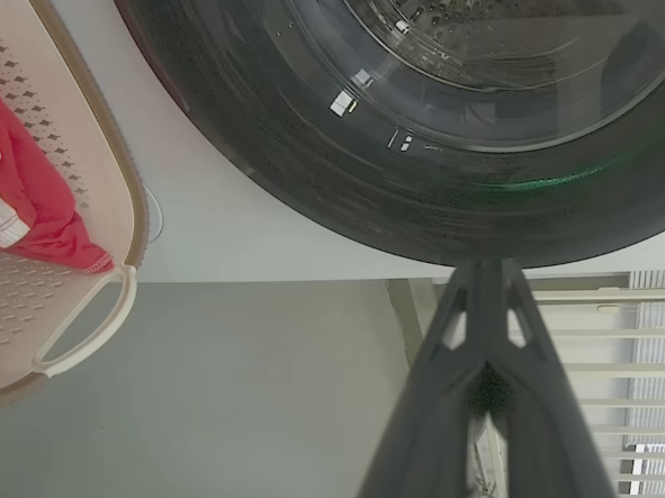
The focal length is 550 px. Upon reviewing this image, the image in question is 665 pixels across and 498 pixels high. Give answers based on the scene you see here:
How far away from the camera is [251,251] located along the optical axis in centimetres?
54.5

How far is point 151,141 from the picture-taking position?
49.9cm

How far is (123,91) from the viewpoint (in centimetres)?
47.9

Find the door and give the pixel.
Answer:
(495, 18)

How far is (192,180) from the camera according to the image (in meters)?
0.515

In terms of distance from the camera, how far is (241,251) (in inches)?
21.56

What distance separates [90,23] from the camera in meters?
0.451
